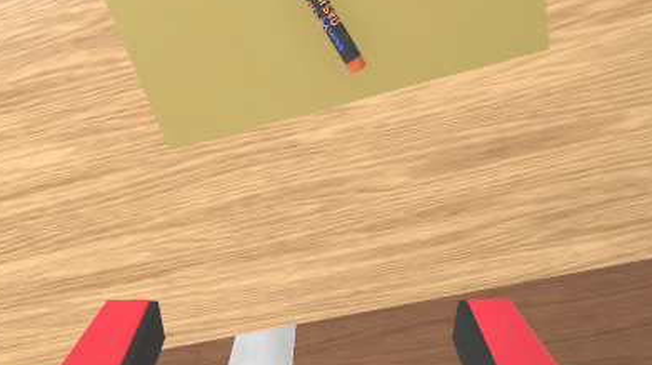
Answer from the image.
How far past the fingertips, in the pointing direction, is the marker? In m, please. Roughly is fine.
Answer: 0.29 meters
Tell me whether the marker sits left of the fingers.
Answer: no
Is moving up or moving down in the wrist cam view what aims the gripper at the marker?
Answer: up
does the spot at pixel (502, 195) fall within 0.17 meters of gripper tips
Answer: no
